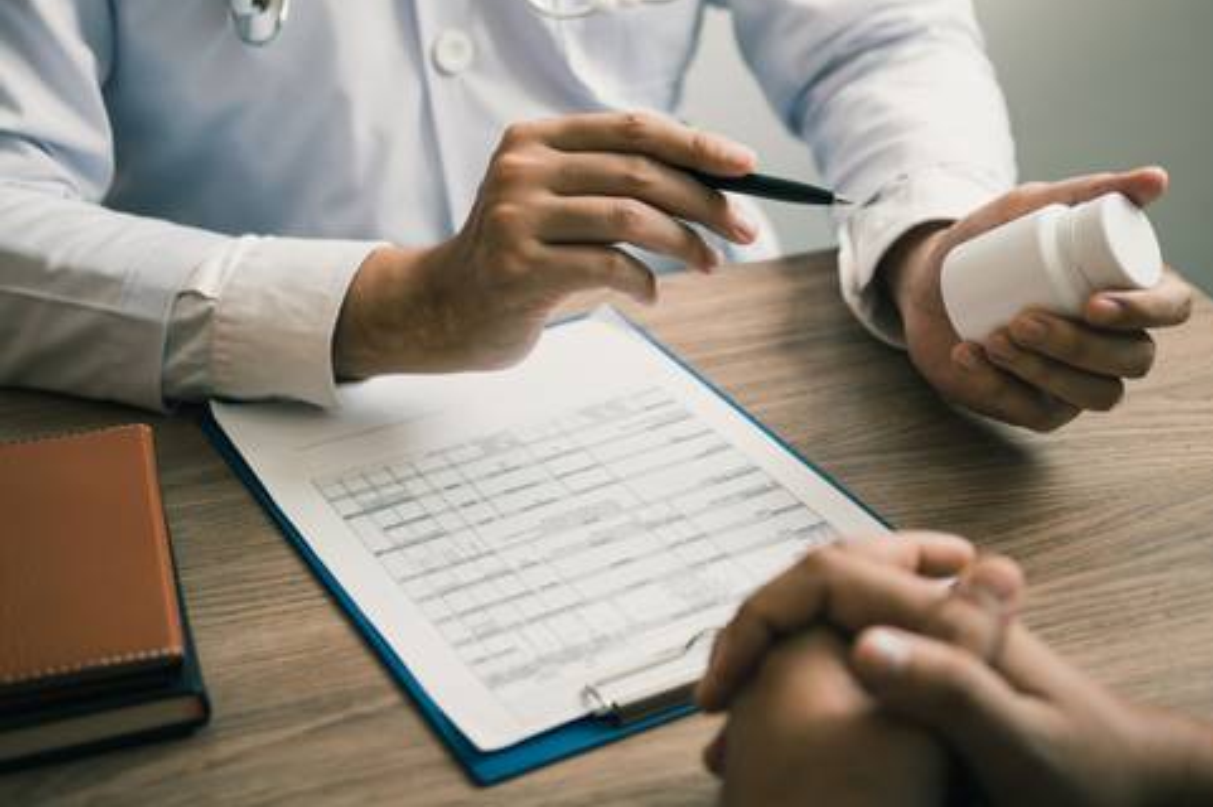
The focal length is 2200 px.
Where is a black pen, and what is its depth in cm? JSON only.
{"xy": [772, 187], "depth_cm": 94.7}
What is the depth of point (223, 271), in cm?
100.6
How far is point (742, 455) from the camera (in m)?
0.964
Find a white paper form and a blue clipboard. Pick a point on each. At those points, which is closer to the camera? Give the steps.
White paper form: at (540, 518), depth ≈ 91.8 cm
Blue clipboard: at (419, 697), depth ≈ 83.2 cm
Comparison: 83.2 < 91.8
Closer to the camera: blue clipboard
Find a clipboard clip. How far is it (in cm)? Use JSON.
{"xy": [644, 687], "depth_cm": 82.5}
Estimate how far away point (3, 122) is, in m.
1.053
